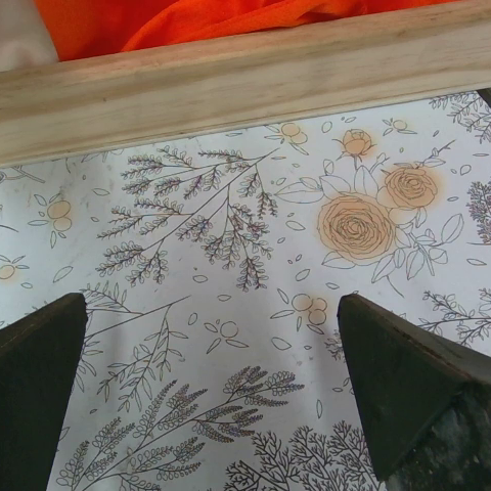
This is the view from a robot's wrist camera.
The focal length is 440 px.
**In this wrist-cam shot, is the wooden tray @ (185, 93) right of the fingers? (yes/no)**
No

**How far does the TCP still need to travel forward to reach the level of the wooden tray? (Unit: cm) A rough figure will do.**
About 13cm

